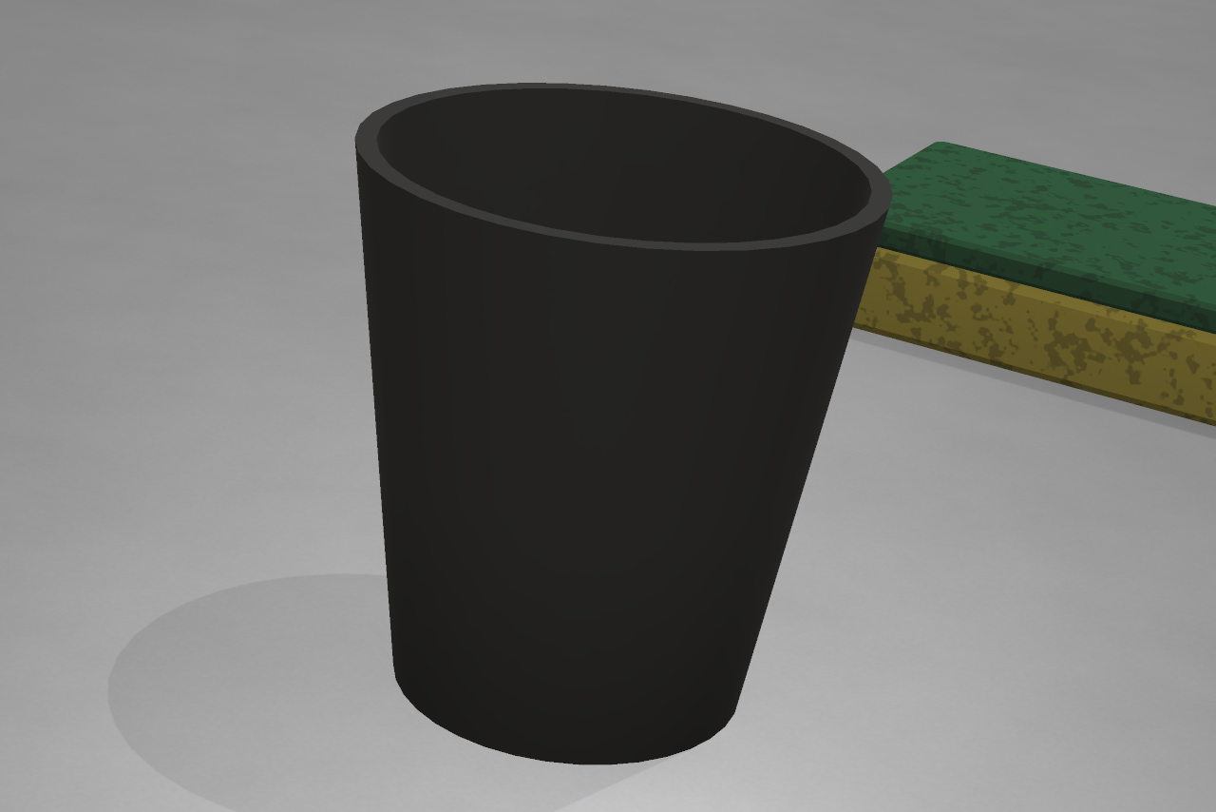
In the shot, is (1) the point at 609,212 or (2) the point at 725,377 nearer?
(2) the point at 725,377

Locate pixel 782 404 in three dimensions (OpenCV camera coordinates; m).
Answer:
(0.024, 0.000, 0.347)

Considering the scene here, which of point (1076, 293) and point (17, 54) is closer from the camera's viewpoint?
point (1076, 293)

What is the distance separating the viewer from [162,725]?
0.364 m

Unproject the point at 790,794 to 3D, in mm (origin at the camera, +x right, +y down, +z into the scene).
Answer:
(26, 56, 365)

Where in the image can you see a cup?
[598,397]

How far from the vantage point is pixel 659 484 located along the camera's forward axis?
343 millimetres

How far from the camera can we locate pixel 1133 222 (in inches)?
21.78

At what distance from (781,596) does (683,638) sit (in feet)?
0.218

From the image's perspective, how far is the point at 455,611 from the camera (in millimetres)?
360

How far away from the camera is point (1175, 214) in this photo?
22.12 inches

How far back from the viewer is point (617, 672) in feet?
1.176

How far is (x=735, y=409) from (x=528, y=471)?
0.095ft

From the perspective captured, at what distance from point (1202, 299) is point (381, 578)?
18.9cm

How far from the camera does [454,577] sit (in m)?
0.357

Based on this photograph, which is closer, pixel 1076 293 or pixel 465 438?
pixel 465 438

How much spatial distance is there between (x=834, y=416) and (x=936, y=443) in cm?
2.1

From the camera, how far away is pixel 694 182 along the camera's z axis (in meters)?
0.393
